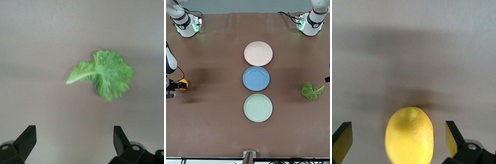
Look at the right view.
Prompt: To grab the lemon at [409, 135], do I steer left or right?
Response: right

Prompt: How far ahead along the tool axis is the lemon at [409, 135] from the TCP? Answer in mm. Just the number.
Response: 14

